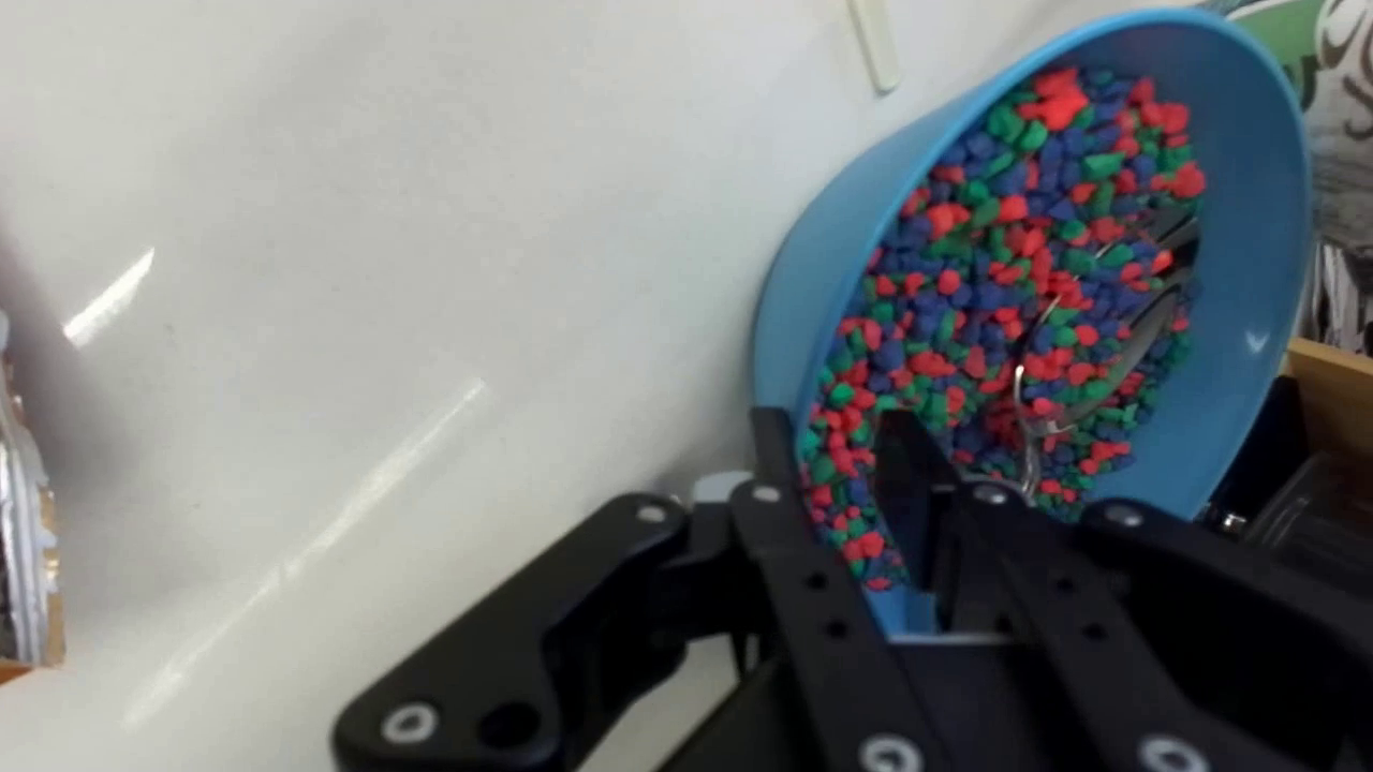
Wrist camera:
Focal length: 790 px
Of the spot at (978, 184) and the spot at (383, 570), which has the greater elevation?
The spot at (978, 184).

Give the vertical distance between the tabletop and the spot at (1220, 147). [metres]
0.054m.

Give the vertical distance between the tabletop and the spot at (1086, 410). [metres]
0.048m.

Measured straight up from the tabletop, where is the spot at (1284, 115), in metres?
0.068m.

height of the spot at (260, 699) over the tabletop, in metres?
0.000m.

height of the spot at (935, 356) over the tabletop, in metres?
0.038m.

